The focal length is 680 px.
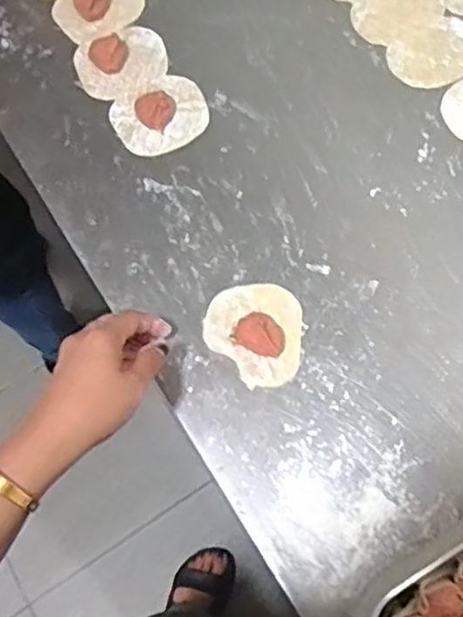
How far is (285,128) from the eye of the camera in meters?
0.612

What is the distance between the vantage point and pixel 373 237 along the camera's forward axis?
0.560 meters

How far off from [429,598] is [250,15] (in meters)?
0.536

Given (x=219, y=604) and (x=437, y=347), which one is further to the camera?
(x=219, y=604)

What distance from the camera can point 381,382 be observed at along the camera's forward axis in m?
0.518

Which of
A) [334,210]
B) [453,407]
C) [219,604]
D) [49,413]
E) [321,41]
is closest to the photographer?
[49,413]

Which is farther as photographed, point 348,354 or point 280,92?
point 280,92

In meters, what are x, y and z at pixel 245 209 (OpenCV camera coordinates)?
(0.013, -0.086, 0.584)

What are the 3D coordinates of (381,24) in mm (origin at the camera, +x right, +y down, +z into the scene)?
(143, -270, 635)

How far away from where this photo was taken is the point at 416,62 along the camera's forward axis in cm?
61.6

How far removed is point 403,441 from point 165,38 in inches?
17.35

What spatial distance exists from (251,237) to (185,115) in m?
0.139

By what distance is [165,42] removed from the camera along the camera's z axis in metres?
0.657

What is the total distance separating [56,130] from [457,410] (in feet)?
1.406

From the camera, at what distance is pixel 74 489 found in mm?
1278

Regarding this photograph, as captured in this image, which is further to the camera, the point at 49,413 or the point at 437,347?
the point at 437,347

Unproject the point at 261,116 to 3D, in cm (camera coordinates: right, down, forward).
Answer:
(2.8, -17.6, 62.0)

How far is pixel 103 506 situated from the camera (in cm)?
130.4

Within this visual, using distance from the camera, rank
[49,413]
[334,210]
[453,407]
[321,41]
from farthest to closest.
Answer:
1. [321,41]
2. [334,210]
3. [453,407]
4. [49,413]

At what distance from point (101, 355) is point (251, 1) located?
401 millimetres

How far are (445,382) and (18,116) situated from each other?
0.459 meters

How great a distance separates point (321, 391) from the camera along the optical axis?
522mm

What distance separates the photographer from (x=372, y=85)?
2.012 feet
